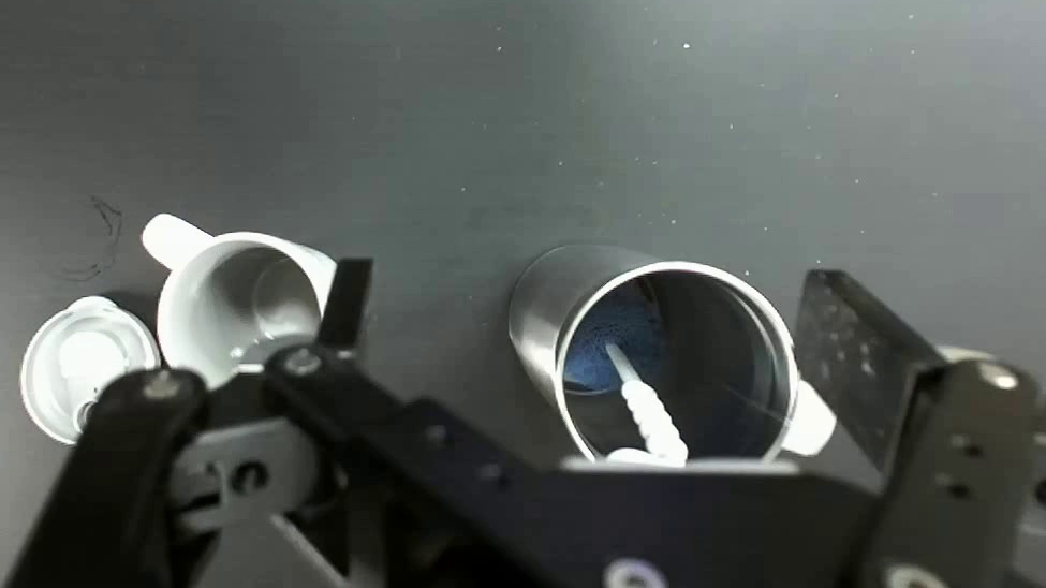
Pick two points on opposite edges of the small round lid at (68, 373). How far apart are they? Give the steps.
Real size ~ 8.6 cm
Opposite edges: (28, 410), (132, 316)
Size in pixels = sqrt((132 - 28)**2 + (410 - 316)**2) = 140 px
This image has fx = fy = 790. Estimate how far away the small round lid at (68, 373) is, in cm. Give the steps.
Distance = focal length * real size / size in pixels = 790 * 8.6 / 140 = 48.5 cm
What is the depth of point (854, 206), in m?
0.507
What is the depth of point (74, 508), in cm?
8.6
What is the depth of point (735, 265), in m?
0.508
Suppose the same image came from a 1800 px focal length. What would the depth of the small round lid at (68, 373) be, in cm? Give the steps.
Distance = focal length * real size / size in pixels = 1800 * 8.6 / 140 = 110.6 cm
